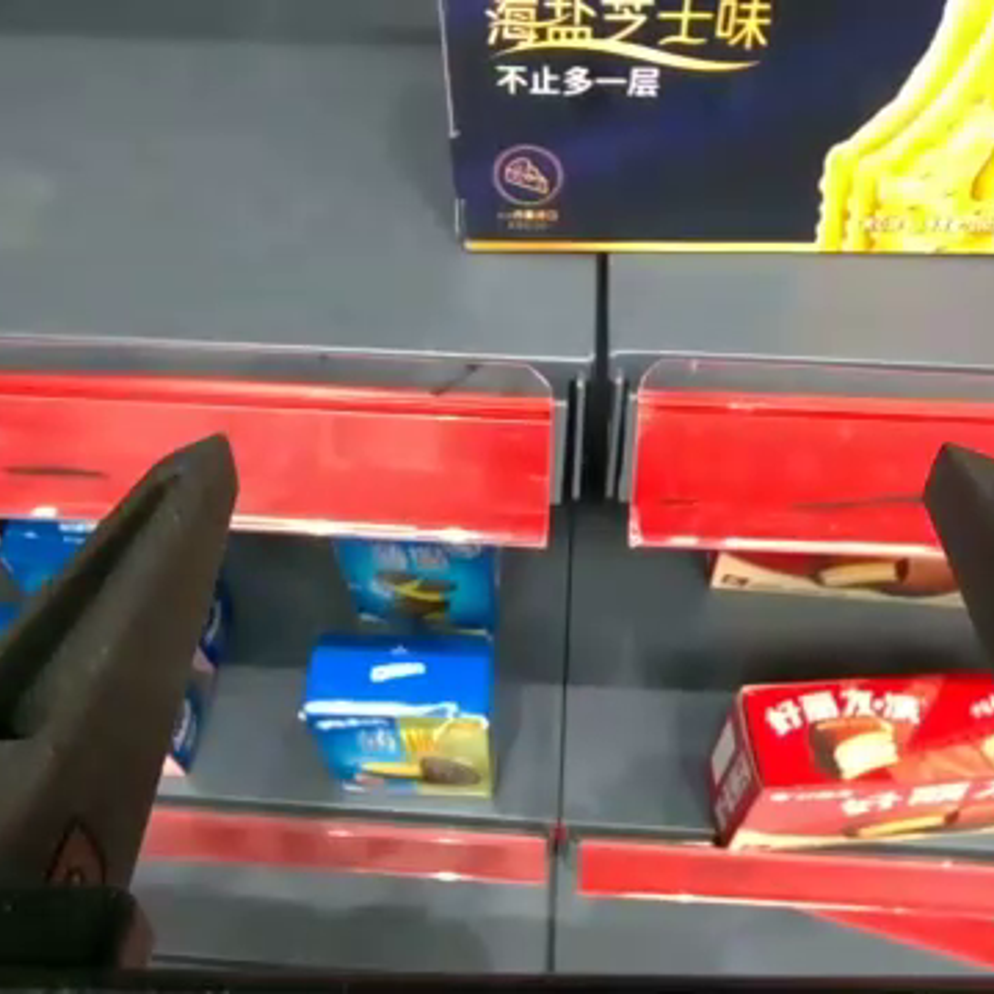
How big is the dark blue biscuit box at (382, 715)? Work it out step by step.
Real span ~ 9.8 cm
Opposite edges: (302, 715), (490, 715)
Span in pixels = 490 - 302 = 188 px
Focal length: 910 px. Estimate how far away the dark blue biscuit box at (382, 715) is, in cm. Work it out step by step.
Depth = focal length * real span / span in pixels = 910 * 9.8 / 188 = 47.4 cm
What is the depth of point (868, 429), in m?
0.212
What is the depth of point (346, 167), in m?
0.262
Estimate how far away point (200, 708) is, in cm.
58.0
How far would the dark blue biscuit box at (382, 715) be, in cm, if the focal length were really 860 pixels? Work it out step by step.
Depth = focal length * real span / span in pixels = 860 * 9.8 / 188 = 44.8 cm
